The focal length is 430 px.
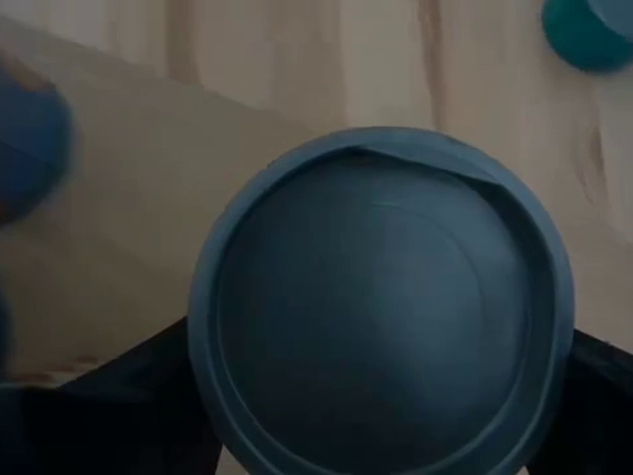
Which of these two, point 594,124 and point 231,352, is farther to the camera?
point 594,124

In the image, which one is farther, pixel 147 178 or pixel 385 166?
pixel 147 178

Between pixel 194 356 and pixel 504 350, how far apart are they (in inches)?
2.05

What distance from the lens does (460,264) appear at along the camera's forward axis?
0.239 ft

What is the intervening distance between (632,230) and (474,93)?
4.26 inches

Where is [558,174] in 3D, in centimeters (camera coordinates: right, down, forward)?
(12.4, -3.2, 21.4)

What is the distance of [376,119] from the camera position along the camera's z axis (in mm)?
213

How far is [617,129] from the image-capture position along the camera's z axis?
219 mm

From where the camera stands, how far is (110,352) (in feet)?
0.500

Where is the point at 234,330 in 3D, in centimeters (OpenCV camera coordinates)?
(-1.4, 1.6, 7.3)

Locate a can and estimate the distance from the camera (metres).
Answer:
[380,304], 0.073 metres

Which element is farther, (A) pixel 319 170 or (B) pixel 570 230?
(B) pixel 570 230

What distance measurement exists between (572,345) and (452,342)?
0.021m

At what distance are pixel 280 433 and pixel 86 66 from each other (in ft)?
0.523

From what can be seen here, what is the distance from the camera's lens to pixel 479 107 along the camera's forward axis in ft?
0.713

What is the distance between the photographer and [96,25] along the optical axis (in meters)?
0.214

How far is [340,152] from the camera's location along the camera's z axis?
70 millimetres

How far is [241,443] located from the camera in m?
0.067
